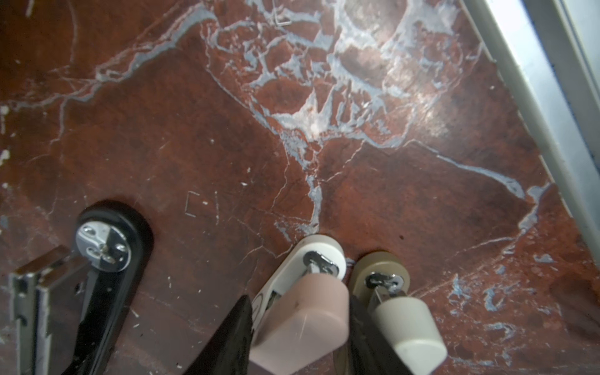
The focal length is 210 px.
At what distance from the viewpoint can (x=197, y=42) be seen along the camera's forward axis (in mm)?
85

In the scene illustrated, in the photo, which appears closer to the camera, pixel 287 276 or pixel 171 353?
pixel 287 276

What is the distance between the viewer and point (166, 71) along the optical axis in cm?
8.9

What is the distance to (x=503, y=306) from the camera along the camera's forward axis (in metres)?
0.115

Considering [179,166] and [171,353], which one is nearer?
[179,166]

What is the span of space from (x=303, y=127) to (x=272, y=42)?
33 mm

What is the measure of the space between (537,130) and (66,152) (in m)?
0.214

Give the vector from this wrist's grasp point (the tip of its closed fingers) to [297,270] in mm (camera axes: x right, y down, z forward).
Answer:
(0, -11, 12)

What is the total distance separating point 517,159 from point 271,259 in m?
0.122

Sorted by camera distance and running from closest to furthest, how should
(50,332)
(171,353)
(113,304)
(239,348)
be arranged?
1. (239,348)
2. (50,332)
3. (113,304)
4. (171,353)

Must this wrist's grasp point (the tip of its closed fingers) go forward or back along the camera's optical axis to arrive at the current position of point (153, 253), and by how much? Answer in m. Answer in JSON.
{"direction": "forward", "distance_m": 0.026}

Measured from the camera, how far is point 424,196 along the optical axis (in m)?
0.099

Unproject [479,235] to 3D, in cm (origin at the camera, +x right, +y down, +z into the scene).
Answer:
(8.8, 2.3, 10.3)

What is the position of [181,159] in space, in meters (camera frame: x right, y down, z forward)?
(-0.056, -0.012, 0.101)

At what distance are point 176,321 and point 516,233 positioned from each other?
0.646 feet

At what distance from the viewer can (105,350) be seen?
13.9 cm

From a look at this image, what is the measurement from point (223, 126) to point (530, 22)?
0.122 metres

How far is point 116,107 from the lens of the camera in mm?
95

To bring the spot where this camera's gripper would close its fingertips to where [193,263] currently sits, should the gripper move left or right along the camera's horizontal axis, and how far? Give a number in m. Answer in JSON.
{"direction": "left", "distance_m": 0.059}

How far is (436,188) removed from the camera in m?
0.097

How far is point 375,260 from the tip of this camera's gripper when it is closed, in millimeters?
44

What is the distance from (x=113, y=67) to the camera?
0.090 m

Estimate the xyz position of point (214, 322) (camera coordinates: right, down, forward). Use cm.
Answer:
(-5.4, 8.1, 13.4)

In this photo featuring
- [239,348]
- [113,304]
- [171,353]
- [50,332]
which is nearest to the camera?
[239,348]

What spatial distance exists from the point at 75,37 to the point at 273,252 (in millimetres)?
123

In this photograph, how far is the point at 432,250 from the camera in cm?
10.7
